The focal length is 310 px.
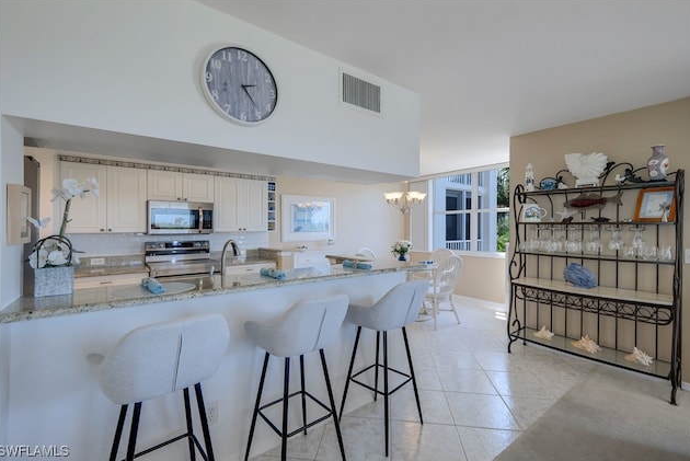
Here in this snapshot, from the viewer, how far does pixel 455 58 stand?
2071mm

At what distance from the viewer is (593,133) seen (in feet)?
10.5

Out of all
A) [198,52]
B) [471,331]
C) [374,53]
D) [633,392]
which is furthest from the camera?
[471,331]

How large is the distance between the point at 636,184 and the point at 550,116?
979 millimetres

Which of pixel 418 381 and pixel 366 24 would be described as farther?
pixel 418 381

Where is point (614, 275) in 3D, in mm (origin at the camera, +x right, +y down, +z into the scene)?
(2686, 447, 3090)

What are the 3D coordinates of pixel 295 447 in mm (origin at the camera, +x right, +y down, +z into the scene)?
(-317, 1378, 1966)

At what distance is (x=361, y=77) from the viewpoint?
7.52ft

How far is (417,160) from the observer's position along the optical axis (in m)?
2.69

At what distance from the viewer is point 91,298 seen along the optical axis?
139 cm

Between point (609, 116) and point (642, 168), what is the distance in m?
0.62

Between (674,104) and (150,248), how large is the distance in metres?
5.67

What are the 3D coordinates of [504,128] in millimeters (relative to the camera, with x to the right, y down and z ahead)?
(1800, -1151, 3505)

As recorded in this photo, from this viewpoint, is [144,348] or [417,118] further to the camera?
[417,118]

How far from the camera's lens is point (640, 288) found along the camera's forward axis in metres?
2.93

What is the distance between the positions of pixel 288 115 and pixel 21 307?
1.57m

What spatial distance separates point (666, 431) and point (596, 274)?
5.21ft

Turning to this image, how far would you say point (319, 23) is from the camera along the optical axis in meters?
1.74

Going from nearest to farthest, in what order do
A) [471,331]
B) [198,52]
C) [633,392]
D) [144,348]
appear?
[144,348] < [198,52] < [633,392] < [471,331]

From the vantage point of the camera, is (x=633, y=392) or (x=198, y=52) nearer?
(x=198, y=52)

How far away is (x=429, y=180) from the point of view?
6409mm

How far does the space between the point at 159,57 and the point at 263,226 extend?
3443 millimetres

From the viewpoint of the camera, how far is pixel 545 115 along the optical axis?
3099mm
